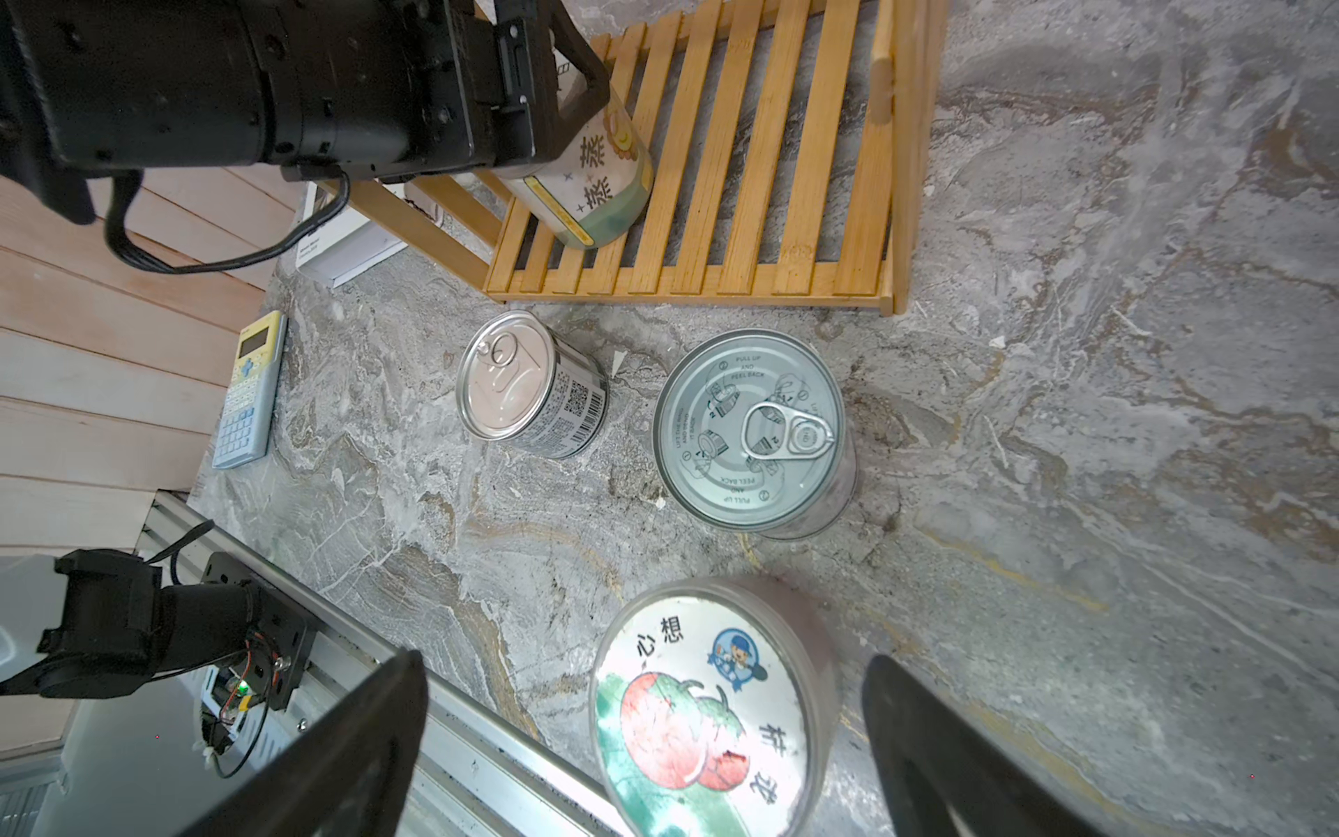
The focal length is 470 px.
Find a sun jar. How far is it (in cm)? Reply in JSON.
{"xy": [590, 185], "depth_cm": 27.4}
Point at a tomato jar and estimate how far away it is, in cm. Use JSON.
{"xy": [699, 713], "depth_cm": 15.9}
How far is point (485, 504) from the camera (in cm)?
34.3
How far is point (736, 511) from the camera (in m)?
0.177
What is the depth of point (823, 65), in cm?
27.3
